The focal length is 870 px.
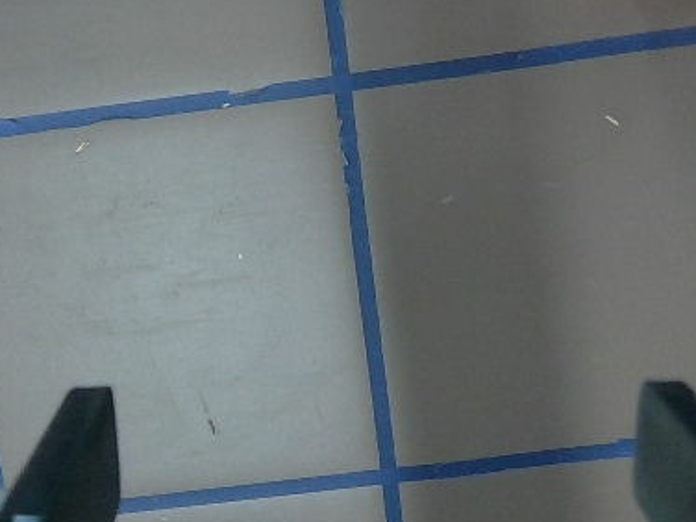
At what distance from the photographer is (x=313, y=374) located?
0.522 metres

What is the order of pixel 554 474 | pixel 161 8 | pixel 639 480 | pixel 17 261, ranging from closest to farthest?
pixel 639 480
pixel 161 8
pixel 17 261
pixel 554 474

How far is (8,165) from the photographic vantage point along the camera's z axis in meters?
0.488

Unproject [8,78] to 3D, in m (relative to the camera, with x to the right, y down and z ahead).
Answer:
(-0.192, -0.103, 0.476)

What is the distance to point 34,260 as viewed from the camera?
50.2 centimetres

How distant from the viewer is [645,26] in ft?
1.560

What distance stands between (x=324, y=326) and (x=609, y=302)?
0.166 m

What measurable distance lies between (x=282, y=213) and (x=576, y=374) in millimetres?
198

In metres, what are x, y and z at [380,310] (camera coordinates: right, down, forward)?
(0.019, 0.028, 0.512)

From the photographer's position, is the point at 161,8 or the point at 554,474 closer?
the point at 161,8

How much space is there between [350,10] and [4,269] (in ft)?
0.824

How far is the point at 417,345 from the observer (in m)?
0.518

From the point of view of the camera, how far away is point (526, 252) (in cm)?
50.5

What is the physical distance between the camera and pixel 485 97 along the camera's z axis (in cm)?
48.3

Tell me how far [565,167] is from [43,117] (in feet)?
0.978

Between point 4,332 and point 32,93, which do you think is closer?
point 32,93

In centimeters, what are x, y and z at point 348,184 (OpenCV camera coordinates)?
(0.0, -4.4, 49.4)

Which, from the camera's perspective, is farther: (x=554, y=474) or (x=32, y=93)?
(x=554, y=474)

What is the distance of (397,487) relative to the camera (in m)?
0.540

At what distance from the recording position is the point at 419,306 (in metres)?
0.512

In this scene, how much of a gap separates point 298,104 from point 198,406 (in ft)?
0.625

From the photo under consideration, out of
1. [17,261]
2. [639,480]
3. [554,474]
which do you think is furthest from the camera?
[554,474]

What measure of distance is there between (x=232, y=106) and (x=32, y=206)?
5.14 inches
